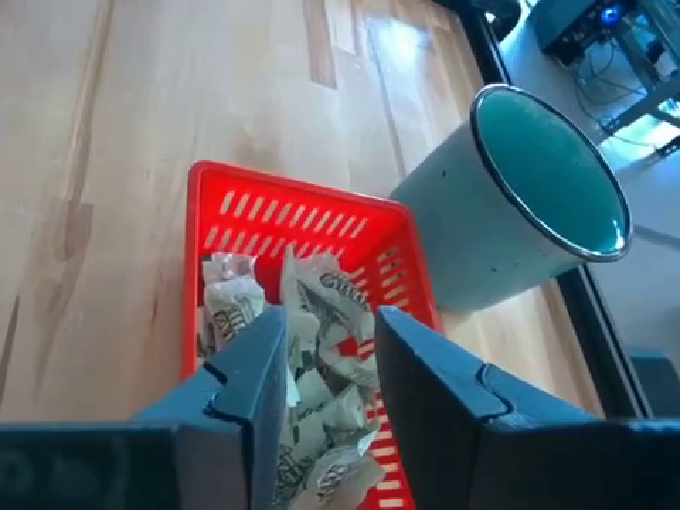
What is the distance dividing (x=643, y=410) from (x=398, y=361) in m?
0.311

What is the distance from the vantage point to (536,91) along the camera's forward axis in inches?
108.83

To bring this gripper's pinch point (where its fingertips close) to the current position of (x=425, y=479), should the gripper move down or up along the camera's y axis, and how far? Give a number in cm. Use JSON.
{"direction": "down", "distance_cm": 2.1}

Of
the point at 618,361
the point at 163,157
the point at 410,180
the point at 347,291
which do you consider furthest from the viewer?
the point at 618,361

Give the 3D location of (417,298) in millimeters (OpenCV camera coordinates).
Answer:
(35, 20, 219)

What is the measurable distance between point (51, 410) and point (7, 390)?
0.017m

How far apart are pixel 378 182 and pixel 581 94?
330.6 centimetres

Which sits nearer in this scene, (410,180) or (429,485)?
(429,485)

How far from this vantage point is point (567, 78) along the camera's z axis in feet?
10.159

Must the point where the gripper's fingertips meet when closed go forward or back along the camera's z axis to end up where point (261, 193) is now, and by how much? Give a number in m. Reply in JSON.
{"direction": "forward", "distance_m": 0.093}

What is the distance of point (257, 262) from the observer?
236 millimetres

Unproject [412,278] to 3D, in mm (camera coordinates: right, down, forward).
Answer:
(34, 11, 223)

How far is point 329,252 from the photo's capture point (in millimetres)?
246

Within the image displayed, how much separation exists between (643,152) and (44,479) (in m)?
3.680

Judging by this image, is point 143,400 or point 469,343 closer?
point 143,400

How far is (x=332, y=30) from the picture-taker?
38.8 cm

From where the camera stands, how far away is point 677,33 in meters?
2.925

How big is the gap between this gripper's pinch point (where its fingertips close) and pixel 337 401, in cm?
8.7

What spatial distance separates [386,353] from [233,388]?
44 millimetres

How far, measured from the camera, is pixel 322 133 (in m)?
0.319

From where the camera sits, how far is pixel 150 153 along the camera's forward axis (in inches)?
9.49

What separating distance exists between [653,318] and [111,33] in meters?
2.493

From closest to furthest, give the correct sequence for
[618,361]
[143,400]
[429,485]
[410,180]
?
[429,485], [143,400], [410,180], [618,361]

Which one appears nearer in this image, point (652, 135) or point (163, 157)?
point (163, 157)

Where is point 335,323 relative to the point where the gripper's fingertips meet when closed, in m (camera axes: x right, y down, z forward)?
(-0.003, 0.016, 0.118)

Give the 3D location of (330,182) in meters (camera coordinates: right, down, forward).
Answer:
(-0.007, -0.048, 0.302)

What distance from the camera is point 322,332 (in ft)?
0.732
